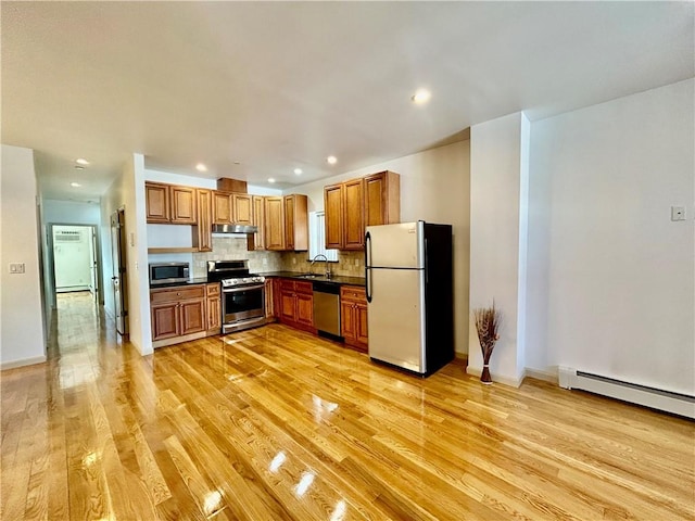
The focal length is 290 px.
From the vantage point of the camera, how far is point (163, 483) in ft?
5.67

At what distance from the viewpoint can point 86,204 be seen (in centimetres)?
794

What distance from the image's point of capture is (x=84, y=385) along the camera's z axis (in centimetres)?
302

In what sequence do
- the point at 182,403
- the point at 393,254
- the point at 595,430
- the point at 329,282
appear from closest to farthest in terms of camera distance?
the point at 595,430 → the point at 182,403 → the point at 393,254 → the point at 329,282

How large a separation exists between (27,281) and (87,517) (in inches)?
141

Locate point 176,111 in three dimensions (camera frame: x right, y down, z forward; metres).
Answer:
(-1.55, -1.36, 2.61)

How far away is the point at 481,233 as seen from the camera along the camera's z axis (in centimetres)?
304

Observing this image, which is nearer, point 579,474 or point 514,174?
point 579,474

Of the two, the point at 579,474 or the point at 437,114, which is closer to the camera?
the point at 579,474

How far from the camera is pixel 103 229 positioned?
699cm

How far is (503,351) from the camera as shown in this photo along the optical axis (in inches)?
115

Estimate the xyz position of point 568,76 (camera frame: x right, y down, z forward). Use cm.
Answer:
(168, -140, 218)

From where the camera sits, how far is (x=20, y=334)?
3586 mm

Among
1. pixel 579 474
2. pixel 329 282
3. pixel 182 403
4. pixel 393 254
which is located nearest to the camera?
pixel 579 474

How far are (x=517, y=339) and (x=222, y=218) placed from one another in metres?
4.69

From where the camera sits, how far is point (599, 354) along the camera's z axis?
8.87 ft

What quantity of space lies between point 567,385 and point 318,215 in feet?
14.4

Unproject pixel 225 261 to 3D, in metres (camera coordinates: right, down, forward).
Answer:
(-2.28, 0.01, 5.38)

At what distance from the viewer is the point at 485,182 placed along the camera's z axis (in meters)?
2.99

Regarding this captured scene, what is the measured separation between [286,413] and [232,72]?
8.84ft

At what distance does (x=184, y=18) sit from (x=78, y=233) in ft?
39.9

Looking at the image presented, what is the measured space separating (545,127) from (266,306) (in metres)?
4.74

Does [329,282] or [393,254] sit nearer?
[393,254]
